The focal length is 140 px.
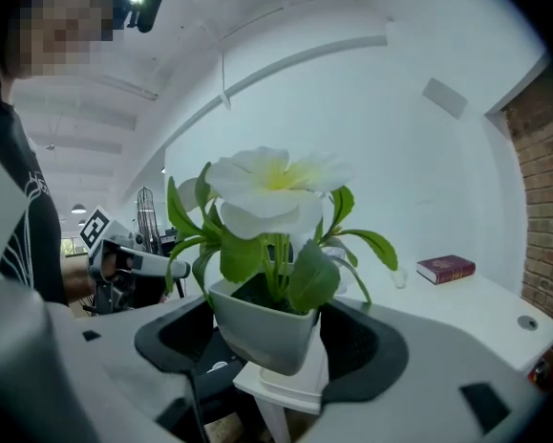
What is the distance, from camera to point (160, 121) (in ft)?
4.198

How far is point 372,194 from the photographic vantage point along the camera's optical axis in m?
0.594

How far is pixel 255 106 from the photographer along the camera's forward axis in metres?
0.808

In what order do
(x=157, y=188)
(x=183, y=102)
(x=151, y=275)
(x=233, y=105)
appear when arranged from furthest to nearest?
1. (x=157, y=188)
2. (x=183, y=102)
3. (x=233, y=105)
4. (x=151, y=275)

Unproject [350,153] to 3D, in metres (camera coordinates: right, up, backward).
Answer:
(0.363, 0.326, -0.621)

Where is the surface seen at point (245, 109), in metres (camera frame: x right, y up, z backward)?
(-0.205, 0.779, -0.838)

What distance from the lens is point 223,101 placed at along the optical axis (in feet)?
2.951

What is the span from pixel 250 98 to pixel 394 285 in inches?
52.76

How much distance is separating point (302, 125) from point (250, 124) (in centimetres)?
35.1

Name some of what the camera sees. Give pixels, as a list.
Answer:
- small white pot [264, 328]

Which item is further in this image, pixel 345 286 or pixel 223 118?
pixel 223 118

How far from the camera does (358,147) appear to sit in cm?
60.3

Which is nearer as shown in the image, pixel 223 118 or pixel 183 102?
pixel 223 118

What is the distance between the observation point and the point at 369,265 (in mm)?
604

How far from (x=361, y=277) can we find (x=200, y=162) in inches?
52.36

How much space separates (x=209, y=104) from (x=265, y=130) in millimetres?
669

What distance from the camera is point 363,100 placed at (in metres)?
0.562

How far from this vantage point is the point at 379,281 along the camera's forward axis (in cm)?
51.6
